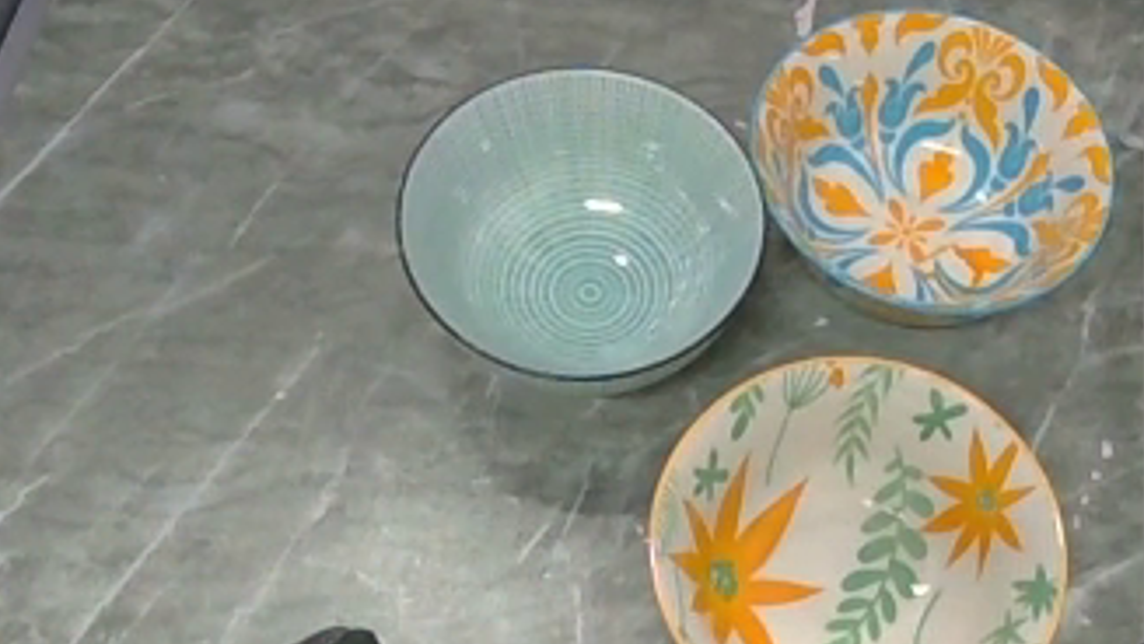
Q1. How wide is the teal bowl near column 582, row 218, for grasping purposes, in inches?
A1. approx. 4.3 in

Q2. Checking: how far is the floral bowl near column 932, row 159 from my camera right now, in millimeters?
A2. approx. 497 mm

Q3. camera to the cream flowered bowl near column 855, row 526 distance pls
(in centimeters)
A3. approx. 43.9 cm

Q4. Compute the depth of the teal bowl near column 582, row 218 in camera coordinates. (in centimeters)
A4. approx. 44.9 cm

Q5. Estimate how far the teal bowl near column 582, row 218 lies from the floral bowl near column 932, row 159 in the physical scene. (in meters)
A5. approx. 0.134 m

